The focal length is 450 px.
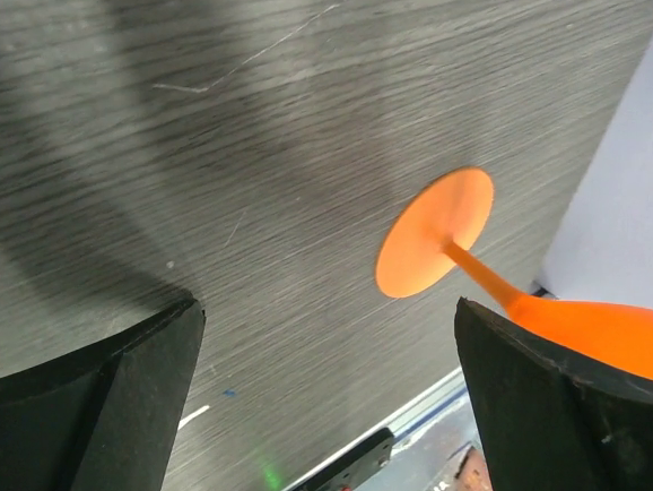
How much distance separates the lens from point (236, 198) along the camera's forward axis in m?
0.133

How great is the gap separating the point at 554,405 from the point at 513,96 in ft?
0.467

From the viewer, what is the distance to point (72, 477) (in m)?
0.077

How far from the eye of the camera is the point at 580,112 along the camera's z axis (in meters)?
0.228

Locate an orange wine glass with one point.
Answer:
(434, 249)

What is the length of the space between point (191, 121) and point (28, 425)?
0.241ft

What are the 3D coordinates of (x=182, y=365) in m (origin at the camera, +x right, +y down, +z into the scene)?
(-0.044, 0.037, 0.134)

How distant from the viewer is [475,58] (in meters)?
0.156

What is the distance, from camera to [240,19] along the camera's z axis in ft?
0.337

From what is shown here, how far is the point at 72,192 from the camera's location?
0.104 m

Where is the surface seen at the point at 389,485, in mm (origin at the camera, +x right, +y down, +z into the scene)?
(72, 274, 497)

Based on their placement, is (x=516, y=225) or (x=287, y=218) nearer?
(x=287, y=218)

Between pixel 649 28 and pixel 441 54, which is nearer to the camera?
pixel 441 54

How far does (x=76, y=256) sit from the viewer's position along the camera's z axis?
114mm

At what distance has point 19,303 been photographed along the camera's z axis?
0.113 metres

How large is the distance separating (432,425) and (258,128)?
0.400 metres

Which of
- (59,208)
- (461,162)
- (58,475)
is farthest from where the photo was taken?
(461,162)

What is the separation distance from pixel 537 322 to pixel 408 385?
0.174m
